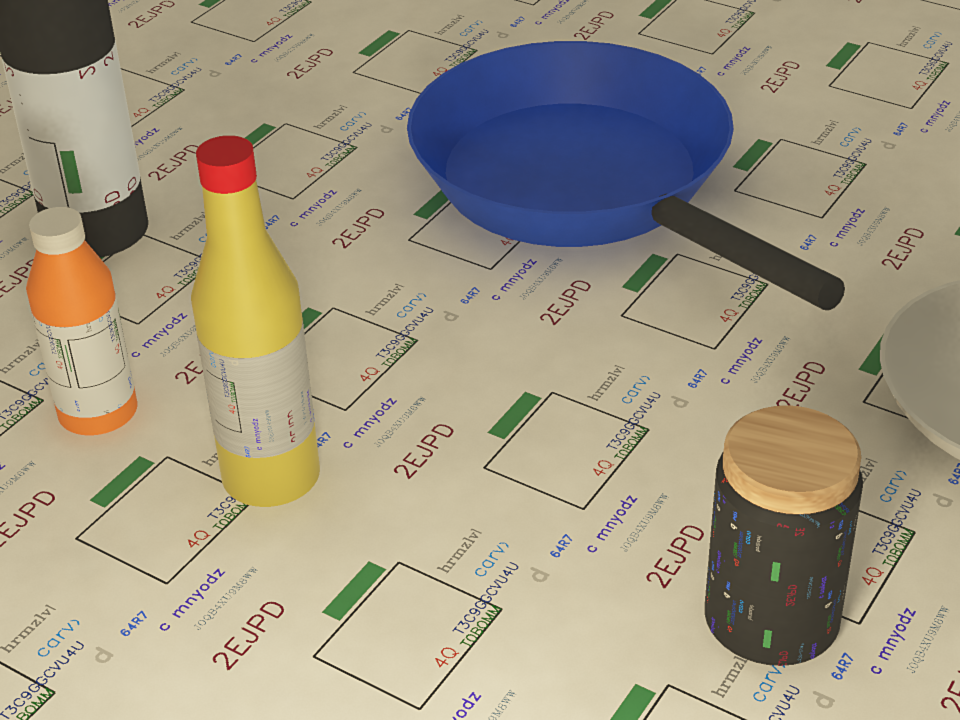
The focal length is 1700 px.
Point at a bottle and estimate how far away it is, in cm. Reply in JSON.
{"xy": [251, 338], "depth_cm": 93.1}
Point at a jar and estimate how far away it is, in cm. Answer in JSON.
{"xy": [782, 534], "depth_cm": 83.9}
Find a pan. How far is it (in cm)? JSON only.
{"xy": [590, 153], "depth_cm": 129.3}
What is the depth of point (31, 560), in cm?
98.4
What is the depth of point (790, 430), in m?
0.86
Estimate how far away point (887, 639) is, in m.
0.92
